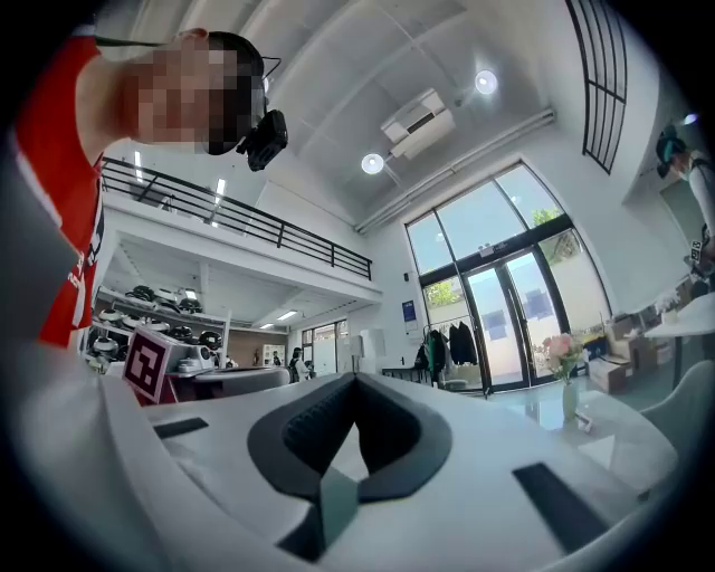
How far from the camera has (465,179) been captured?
3270mm

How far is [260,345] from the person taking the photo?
618.1cm

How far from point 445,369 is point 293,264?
339.9cm

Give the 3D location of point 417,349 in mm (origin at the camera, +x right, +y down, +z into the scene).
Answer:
(1247, 1366, 3338)

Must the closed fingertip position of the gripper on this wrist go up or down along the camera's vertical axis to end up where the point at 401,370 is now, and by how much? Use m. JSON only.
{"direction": "down", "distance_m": 1.732}

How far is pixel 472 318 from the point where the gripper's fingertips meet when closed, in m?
3.753

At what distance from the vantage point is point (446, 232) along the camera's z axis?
3.825 m

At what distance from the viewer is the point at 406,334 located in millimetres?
3612

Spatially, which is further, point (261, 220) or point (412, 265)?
point (412, 265)

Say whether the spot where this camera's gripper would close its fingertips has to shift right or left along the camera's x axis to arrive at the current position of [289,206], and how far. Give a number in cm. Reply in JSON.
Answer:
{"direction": "left", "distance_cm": 158.5}

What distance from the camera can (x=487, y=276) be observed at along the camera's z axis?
9.836ft

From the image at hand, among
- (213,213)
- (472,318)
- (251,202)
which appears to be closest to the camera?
(213,213)

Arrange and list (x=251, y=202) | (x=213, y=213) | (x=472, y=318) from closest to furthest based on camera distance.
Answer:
(x=213, y=213), (x=472, y=318), (x=251, y=202)

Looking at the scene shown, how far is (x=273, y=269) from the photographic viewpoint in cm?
259.9

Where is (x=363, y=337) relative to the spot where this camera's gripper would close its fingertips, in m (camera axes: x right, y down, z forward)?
(0.137, 1.247, 3.895)

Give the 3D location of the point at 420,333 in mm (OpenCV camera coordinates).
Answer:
(1327, 1041, 3399)

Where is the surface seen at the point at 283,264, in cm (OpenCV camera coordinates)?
(-129.1, -35.3, 274.9)

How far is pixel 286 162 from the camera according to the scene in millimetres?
3675

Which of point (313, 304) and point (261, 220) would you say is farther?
point (313, 304)

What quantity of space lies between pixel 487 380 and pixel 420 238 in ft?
11.983

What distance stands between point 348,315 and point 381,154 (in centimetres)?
464.9

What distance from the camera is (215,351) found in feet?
5.505

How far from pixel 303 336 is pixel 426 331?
5091 mm

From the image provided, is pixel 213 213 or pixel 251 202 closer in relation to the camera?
pixel 213 213

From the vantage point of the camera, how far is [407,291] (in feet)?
12.795

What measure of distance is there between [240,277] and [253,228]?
1.020 meters

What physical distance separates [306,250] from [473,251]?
365.2 centimetres
